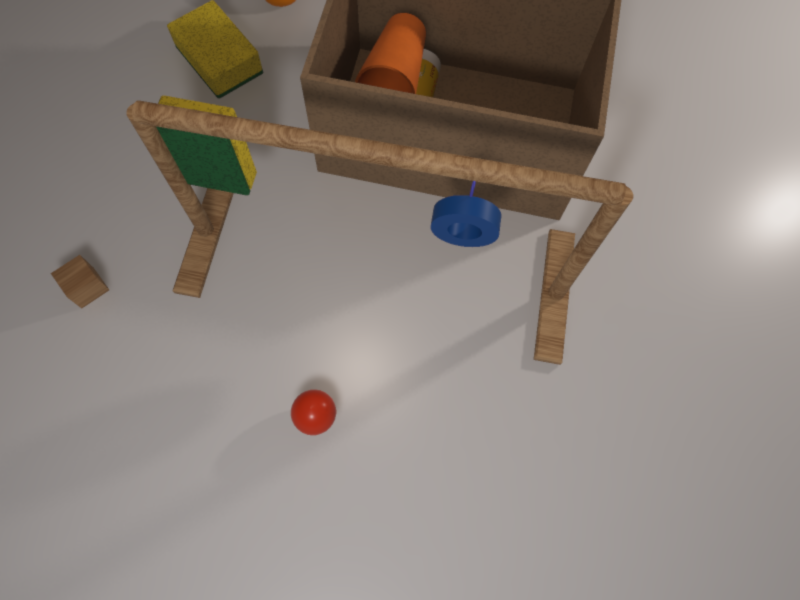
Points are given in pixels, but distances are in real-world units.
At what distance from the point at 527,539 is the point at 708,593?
0.18 metres

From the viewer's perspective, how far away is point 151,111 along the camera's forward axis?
53.3cm

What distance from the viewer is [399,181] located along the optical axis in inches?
30.31

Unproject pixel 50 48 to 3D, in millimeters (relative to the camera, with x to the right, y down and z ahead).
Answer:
(-462, -332, 850)

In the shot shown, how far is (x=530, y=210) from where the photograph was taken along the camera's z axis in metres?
0.77

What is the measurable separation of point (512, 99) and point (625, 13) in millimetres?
223

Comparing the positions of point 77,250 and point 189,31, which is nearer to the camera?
point 77,250

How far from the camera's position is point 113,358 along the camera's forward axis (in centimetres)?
70.2

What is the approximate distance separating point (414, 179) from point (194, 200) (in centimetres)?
25.0

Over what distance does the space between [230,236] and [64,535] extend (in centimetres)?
35.6

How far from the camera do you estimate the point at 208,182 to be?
2.089ft

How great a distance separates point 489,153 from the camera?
2.226 feet

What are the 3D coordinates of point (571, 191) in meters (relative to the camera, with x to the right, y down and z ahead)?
(0.138, -0.087, 0.518)

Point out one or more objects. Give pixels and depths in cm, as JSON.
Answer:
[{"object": "cup", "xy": [396, 55], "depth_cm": 70.5}, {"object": "ball", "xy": [313, 412], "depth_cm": 63.9}]

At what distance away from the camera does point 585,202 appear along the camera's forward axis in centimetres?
78.2

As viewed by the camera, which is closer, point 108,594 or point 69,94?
point 108,594

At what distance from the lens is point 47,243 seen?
0.75 meters

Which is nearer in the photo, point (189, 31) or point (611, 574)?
point (611, 574)
